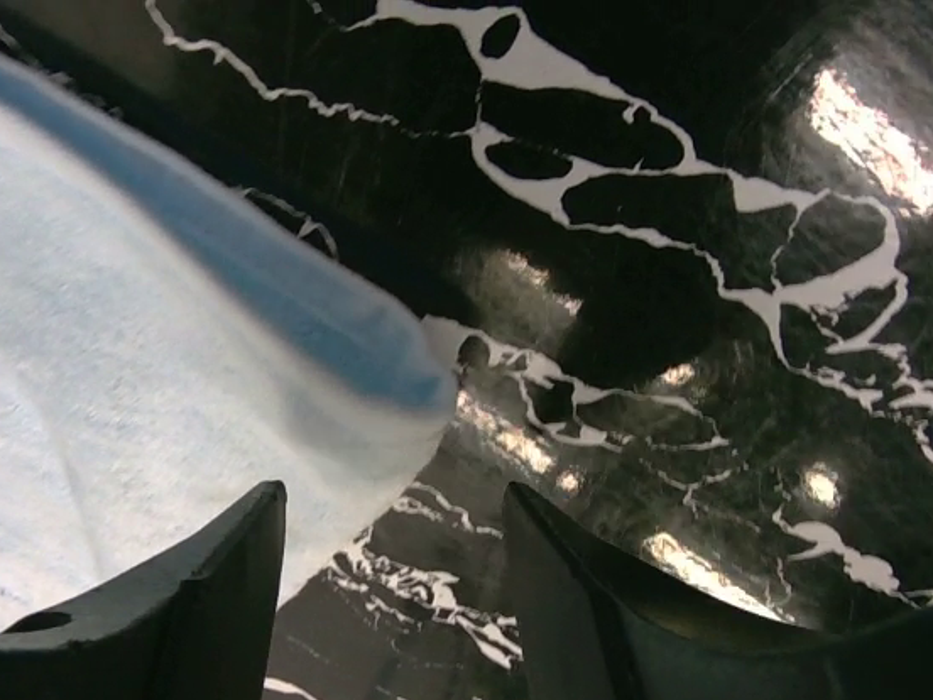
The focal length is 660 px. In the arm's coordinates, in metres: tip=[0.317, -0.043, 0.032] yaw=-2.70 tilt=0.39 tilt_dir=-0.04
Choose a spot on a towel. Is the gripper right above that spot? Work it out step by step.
Towel: pixel (107, 349)
Spot straight below the gripper: (408, 465)
Gap right in the picture ≈ -0.086 m
Gap up in the picture ≈ 0.011 m
Picture right, in the arm's axes = (cos(yaw), sin(yaw)) = (cos(-2.70), sin(-2.70)) = (-0.904, -0.427)
Picture up, in the arm's axes = (-sin(yaw), cos(yaw)) = (0.427, -0.904)
Move = gap right · picture right + gap up · picture up = -0.086 · (-0.904, -0.427) + 0.011 · (0.427, -0.904) = (0.082, 0.027) m
Target = tip + move = (0.317, -0.043) + (0.082, 0.027) = (0.399, -0.016) m
Distance to move = √(0.082² + 0.027²) = 0.086 m
Lined up (within 0.02 m)? 0.086 ≥ 0.02, so no
